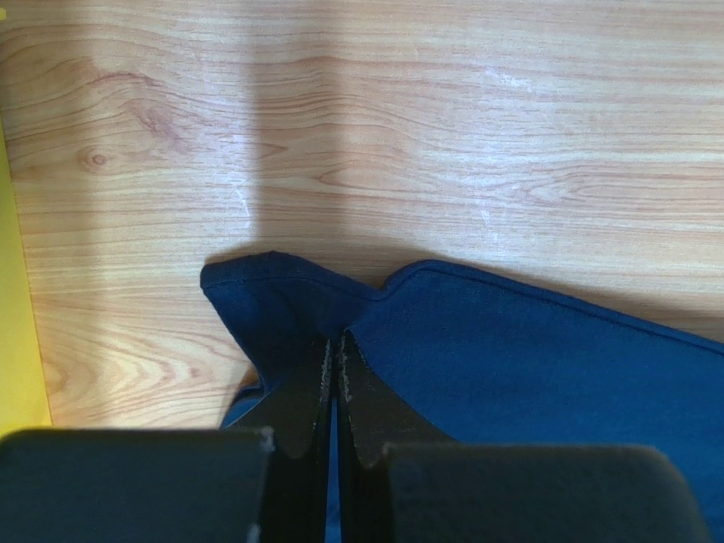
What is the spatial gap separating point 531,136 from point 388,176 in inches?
1.40

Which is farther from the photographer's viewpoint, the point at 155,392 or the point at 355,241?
the point at 155,392

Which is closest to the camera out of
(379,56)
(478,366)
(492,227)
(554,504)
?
(554,504)

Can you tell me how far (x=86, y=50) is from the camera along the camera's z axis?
106 millimetres

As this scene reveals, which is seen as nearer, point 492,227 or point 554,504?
point 554,504

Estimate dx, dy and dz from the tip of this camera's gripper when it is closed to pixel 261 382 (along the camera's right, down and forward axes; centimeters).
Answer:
(-2.5, 1.6, 1.0)

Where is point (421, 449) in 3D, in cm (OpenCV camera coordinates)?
(0.4, 1.2, 3.3)

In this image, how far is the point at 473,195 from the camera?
0.423 feet

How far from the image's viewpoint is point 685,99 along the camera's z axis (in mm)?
118

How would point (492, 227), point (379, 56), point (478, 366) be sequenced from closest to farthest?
point (379, 56), point (492, 227), point (478, 366)

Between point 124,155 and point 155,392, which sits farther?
point 155,392

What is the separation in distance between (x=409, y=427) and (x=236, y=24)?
0.295 feet

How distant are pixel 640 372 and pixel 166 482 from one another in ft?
0.54

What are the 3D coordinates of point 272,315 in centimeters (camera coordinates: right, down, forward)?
(-2.7, 1.3, 14.3)

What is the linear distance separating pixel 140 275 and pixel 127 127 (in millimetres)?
43

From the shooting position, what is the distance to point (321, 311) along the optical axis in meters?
0.14

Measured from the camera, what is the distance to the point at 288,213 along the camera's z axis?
0.425ft

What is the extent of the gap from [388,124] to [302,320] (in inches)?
2.41

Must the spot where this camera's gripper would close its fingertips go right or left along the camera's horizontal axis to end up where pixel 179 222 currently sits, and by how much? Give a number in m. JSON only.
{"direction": "left", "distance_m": 0.041}

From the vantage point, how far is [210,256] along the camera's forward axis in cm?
13.5

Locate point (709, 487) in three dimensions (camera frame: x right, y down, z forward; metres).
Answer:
(0.131, 0.082, 0.189)

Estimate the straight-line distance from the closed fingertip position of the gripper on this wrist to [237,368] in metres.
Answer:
0.04

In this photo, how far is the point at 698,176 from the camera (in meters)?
0.13

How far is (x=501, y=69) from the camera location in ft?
0.37

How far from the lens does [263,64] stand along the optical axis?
109 millimetres

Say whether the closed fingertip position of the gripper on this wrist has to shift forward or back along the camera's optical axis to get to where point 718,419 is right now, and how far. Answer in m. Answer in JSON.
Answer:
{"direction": "forward", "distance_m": 0.021}

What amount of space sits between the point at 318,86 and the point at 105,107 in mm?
51
